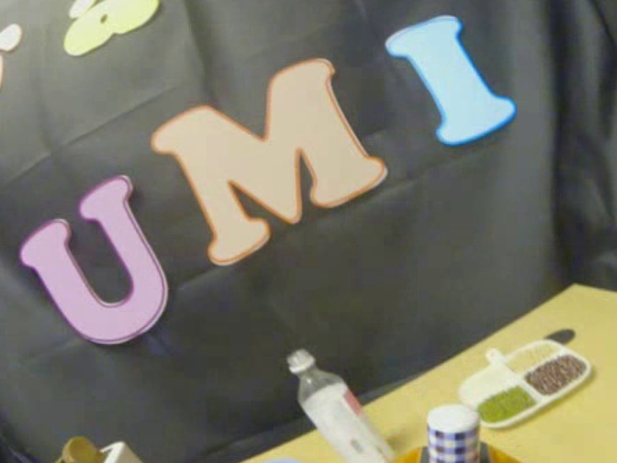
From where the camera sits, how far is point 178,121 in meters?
0.871

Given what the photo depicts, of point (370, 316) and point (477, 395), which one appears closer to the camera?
point (477, 395)

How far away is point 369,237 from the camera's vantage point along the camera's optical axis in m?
0.873

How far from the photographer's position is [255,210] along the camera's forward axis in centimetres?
87.3

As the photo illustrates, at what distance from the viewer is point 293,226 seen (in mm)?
873

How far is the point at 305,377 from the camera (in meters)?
0.517

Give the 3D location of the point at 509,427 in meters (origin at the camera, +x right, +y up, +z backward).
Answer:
(0.222, -0.265, -0.445)

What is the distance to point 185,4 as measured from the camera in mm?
884

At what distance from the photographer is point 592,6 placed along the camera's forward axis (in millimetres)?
807

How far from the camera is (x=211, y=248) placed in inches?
34.18

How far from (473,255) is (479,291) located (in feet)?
0.281

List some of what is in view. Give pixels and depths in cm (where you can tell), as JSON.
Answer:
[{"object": "clear bottle", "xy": [340, 412]}, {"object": "white divided snack tray", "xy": [524, 380], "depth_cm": 50.7}, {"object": "spoon", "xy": [452, 456]}]

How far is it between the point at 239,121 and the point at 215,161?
0.100 meters

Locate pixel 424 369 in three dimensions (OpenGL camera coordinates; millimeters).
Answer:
(227, -323, -864)

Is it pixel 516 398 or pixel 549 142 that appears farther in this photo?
pixel 549 142

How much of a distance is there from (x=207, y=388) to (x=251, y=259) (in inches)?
12.31

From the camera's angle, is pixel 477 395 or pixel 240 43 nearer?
pixel 477 395

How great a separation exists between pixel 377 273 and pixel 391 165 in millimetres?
245
